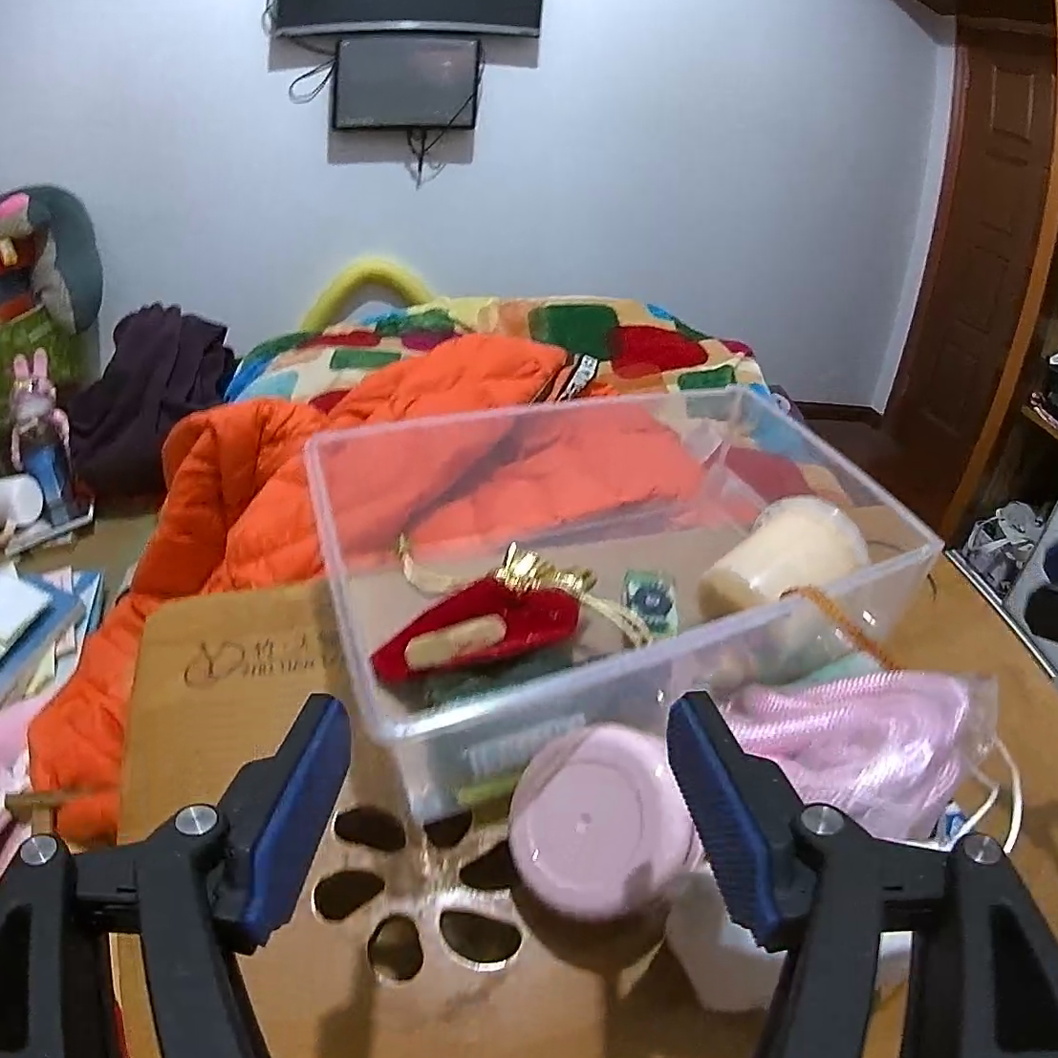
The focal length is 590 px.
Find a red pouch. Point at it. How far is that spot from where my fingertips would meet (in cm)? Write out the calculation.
Where the fingertips would meet: at (511, 705), depth ~ 13.1 cm
Red pouch: at (540, 618), depth ~ 24.4 cm
Ahead = object depth - fingertip depth = 24.4 - 13.1 = 11.3 cm
Right of the fingertips ~ 1.2 cm
Down from the fingertips ~ -0.7 cm
Total distance = sqrt(ahead**2 + right**2 + down**2) = sqrt(11.3**2 + 1.2**2 + (-0.7)**2) = 11.4 cm
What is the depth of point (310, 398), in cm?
74.0
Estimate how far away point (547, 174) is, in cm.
150.8
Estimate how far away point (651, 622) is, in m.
0.260
